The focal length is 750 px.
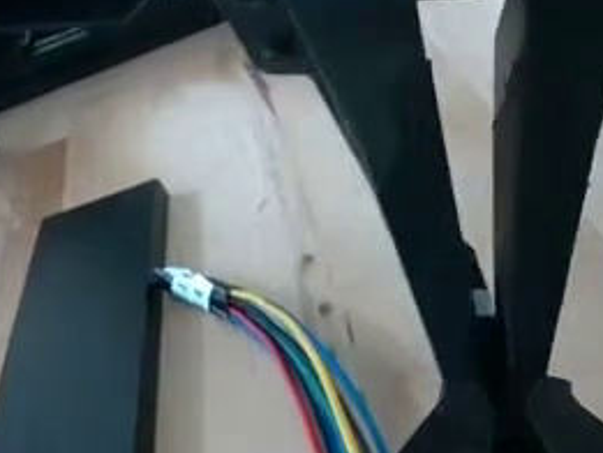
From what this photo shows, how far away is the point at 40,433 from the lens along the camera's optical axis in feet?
0.750

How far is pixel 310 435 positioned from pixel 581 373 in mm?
74

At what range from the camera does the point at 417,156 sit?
10.5 centimetres

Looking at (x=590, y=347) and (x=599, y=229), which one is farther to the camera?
(x=599, y=229)

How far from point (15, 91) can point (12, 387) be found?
0.240 m

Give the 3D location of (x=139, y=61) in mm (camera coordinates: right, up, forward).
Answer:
(-85, 90, 441)

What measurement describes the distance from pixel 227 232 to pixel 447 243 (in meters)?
0.187

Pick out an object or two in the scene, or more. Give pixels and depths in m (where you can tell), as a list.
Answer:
- thin multi-coloured cables (299, 375)
- flat black bar (72, 405): 0.232 m

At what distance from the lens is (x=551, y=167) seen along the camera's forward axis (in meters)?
0.102

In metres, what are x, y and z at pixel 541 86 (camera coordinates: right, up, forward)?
(0.033, 0.019, 0.101)

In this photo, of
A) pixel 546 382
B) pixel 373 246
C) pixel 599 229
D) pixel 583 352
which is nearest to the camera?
pixel 546 382

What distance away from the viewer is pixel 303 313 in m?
0.238

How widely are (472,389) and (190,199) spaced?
227 mm

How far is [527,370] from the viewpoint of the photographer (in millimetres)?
102

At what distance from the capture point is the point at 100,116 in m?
0.403

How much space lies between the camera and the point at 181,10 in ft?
1.434

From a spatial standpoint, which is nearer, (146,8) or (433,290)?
(433,290)

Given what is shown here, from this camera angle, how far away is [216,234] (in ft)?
0.946
